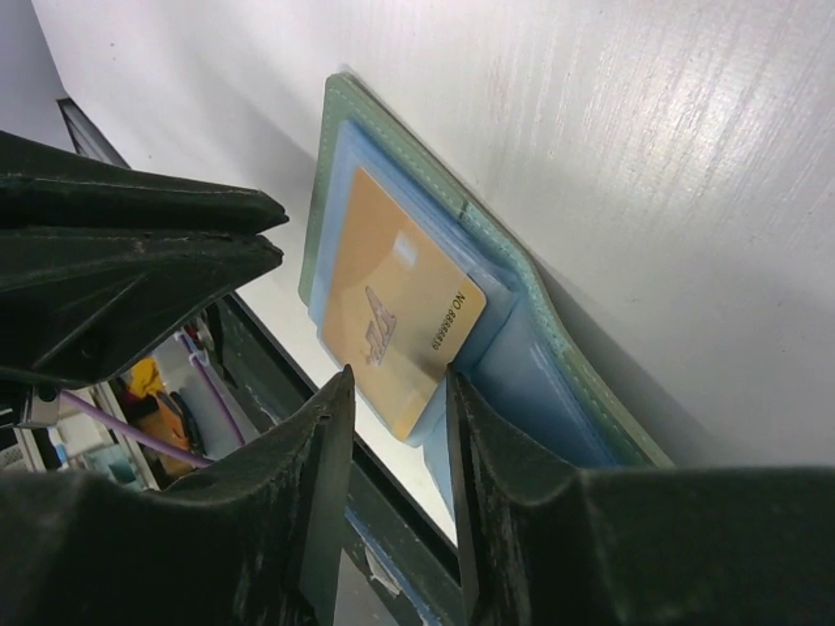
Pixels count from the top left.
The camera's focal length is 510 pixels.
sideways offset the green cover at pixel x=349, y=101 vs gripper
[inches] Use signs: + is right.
-0.5
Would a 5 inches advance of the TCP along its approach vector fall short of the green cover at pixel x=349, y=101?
No.
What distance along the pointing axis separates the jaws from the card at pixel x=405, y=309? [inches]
0.7
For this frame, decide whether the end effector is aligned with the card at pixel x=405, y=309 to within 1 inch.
Yes.
